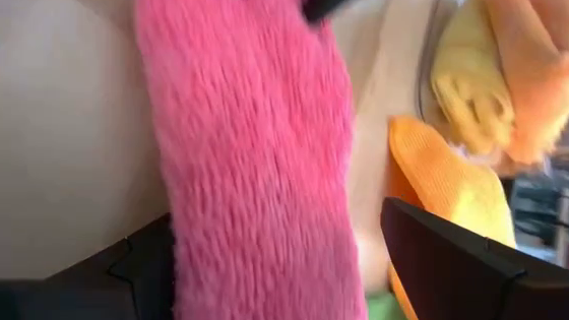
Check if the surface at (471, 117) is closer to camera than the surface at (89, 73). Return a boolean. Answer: False
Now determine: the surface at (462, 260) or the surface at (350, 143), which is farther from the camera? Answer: The surface at (350, 143)
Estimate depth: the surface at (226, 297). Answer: 8.0 centimetres
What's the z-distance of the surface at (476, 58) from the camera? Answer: 21.3 centimetres
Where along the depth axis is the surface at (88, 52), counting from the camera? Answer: 8.0 centimetres
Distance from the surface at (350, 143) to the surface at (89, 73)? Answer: 8.5 centimetres
